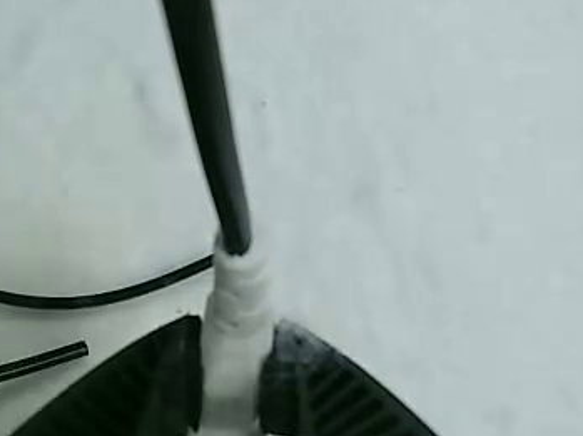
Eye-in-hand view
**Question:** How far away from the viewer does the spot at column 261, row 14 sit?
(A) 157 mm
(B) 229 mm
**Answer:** B

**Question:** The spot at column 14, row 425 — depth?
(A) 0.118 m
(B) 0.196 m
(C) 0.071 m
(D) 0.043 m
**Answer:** B

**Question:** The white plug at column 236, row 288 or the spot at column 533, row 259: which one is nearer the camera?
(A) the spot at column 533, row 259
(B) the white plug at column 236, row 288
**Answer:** B

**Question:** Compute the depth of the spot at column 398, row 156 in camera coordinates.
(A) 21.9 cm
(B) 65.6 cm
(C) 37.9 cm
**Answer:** A

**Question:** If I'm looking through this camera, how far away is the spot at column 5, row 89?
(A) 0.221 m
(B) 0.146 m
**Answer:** A

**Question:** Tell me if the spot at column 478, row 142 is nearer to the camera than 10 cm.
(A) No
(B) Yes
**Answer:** A

